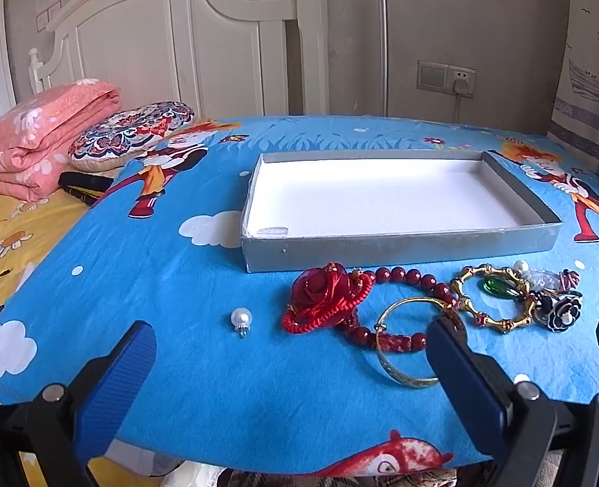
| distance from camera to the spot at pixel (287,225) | 30.1 centimetres |
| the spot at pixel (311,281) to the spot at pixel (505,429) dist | 15.8 centimetres |
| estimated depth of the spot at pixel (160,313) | 22.0 centimetres |
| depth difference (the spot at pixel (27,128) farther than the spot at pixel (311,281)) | 49.7 centimetres |
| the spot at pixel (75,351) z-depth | 18.6 centimetres |
